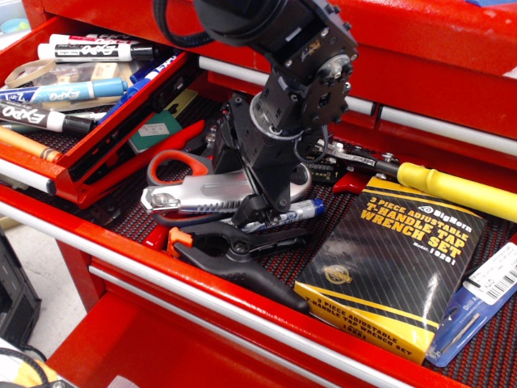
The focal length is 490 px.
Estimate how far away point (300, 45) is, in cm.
23.2
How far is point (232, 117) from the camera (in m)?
0.380
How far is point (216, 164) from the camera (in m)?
0.411
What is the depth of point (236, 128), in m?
0.366
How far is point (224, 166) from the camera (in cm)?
42.0
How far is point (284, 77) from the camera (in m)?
0.291
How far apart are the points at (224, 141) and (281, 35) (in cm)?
16.1
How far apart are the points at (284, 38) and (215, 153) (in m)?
0.182
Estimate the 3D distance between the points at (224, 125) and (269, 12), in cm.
19.2
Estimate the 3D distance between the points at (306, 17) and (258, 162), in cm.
13.5
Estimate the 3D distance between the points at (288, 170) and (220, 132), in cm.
6.4
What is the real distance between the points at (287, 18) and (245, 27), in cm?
3.1
